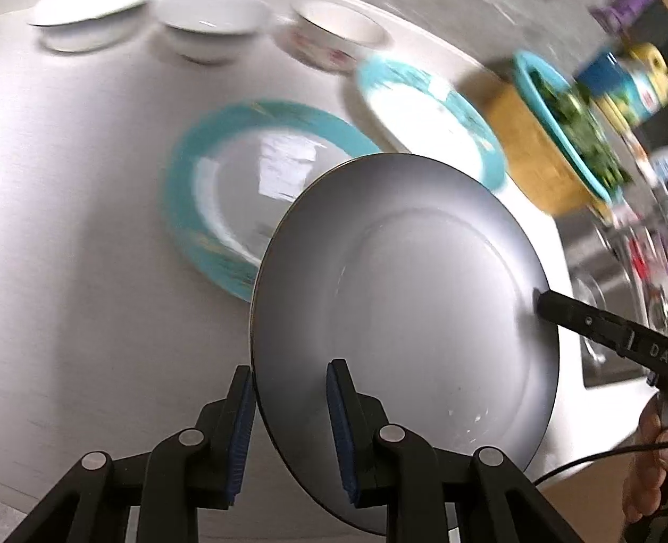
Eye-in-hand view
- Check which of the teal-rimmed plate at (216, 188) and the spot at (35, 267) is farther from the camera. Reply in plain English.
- The teal-rimmed plate, by depth.
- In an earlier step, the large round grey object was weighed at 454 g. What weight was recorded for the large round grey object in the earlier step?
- 454 g
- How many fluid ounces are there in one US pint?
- 16 fluid ounces
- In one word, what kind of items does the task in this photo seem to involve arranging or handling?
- Dishes
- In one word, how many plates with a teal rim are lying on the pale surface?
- Two
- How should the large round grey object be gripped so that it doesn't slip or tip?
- Firmly by its rim, kept steady
